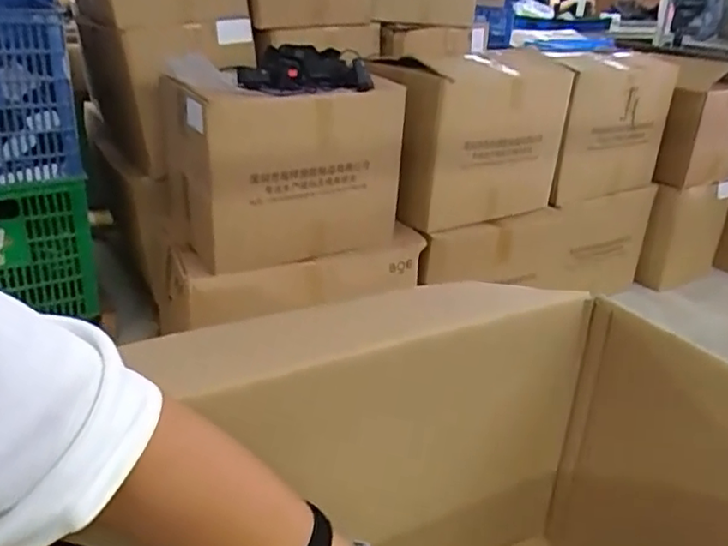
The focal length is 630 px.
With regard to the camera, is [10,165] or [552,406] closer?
[552,406]

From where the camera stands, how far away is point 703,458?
1.926 feet

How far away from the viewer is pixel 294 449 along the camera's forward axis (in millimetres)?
537

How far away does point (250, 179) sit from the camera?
1358mm

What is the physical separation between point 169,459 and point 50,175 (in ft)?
4.501

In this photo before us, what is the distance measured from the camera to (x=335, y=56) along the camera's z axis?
1.430m

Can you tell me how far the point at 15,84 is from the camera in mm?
1418

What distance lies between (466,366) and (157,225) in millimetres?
1342

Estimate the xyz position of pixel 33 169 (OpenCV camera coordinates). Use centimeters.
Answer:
(-79.5, -25.0, 149.9)

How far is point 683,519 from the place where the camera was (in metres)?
0.609

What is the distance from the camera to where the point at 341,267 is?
5.085ft

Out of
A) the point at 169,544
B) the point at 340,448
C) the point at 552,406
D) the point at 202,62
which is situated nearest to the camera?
the point at 169,544

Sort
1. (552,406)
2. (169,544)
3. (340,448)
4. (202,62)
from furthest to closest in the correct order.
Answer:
(202,62), (552,406), (340,448), (169,544)

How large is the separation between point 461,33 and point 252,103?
92.9 cm

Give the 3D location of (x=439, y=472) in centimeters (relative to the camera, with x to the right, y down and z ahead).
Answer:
(7.4, 19.5, 62.5)

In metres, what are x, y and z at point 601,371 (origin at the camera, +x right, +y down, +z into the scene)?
(0.240, 0.099, 0.645)

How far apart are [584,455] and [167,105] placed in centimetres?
118.4

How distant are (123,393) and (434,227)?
57.93 inches

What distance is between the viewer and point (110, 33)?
5.387 feet

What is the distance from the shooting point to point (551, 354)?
2.105 feet

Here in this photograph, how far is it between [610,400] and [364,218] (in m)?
0.952

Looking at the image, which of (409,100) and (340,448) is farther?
(409,100)
